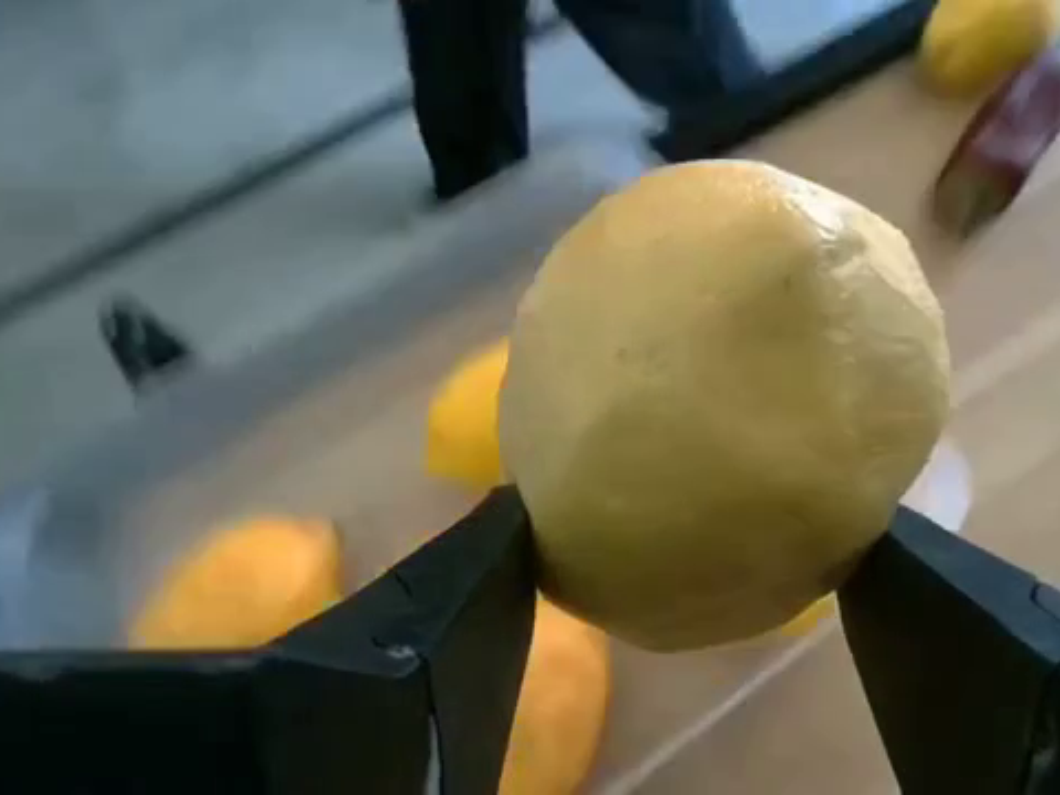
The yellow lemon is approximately 5.4 cm in width.
